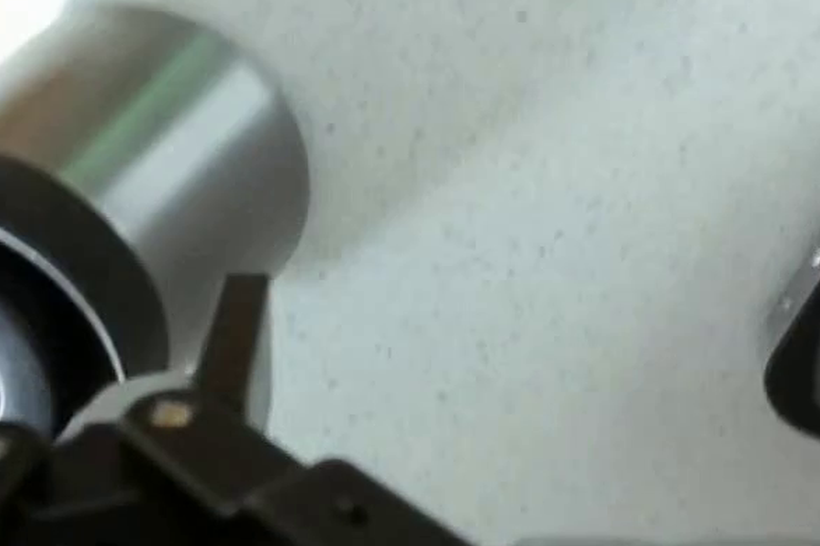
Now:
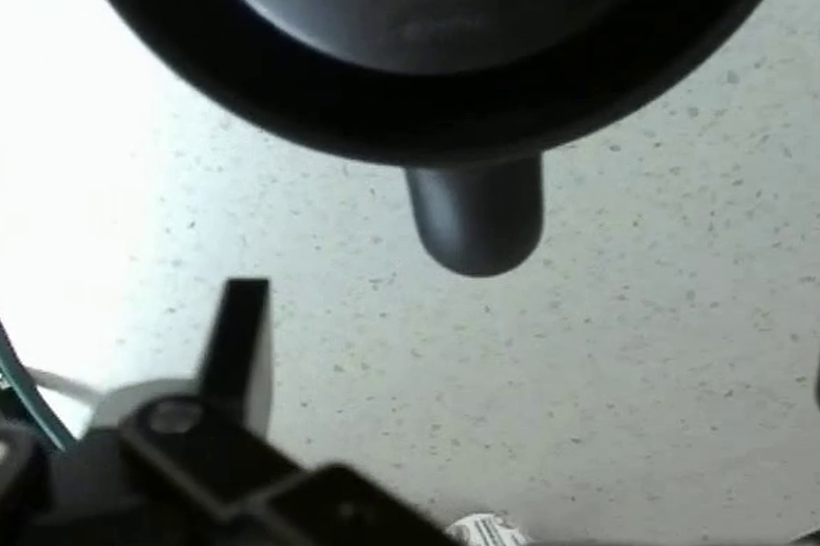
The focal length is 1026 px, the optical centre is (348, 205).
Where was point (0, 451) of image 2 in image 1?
on the gripper
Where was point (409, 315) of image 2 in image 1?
hidden
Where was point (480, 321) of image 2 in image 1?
hidden
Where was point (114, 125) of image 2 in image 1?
out of view
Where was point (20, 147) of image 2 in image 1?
out of view
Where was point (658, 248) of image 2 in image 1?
hidden
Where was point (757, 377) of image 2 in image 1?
out of view
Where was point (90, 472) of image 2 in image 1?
on the gripper
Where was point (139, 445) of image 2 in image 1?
on the gripper
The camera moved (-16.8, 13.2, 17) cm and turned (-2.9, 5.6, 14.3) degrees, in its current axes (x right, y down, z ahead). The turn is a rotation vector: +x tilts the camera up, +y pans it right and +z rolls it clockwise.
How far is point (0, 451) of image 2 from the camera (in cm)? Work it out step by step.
In image 1: it moves with the camera, so can't triangulate
Depth by eye ≈ 10.6 cm
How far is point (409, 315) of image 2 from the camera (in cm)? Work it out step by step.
In image 1: hidden, so can't triangulate
Depth by eye ≈ 43.9 cm
